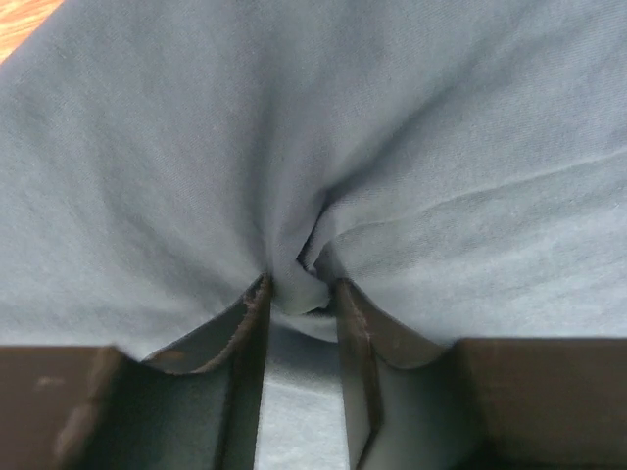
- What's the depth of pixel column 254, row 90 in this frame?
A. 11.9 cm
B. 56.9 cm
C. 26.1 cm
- A
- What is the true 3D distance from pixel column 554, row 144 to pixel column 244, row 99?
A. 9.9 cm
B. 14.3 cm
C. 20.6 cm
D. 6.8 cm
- A
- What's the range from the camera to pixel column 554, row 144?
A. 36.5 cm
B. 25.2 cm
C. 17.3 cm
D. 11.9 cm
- D
